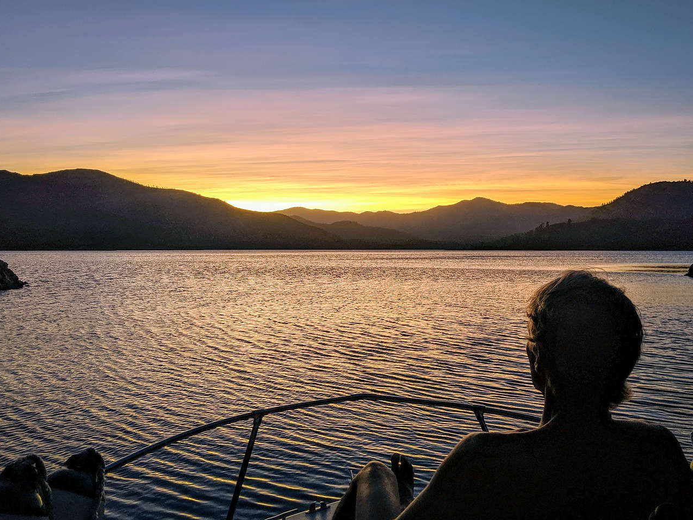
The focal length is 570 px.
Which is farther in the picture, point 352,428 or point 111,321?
point 111,321

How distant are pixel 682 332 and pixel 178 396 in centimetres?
2712

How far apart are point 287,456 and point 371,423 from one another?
9.58 ft

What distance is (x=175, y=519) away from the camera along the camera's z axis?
9699 mm

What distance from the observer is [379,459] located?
1226cm

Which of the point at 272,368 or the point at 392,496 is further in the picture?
the point at 272,368

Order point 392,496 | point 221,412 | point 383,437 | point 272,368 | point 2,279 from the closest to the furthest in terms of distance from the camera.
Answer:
point 392,496 < point 383,437 < point 221,412 < point 272,368 < point 2,279

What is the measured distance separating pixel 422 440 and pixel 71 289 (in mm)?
63138

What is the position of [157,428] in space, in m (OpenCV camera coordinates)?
(-4.82, 4.30, 14.60)

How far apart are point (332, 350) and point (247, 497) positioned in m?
15.9

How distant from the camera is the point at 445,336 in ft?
98.5

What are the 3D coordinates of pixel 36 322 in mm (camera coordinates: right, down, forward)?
(-20293, 4059, 37507)

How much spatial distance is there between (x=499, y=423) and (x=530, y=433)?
13.9 metres

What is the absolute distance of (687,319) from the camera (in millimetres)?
36542

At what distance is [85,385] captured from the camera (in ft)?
65.3

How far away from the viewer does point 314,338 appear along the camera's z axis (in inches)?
1191

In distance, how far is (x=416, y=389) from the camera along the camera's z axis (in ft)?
62.0

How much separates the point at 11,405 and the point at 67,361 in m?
7.69

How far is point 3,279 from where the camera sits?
6569 cm

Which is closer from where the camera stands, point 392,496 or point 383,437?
point 392,496

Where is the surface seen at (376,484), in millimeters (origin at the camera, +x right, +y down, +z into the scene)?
(170, 1290, 3278)

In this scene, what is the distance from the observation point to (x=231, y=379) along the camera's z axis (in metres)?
20.7

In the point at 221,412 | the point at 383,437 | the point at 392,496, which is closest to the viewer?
the point at 392,496
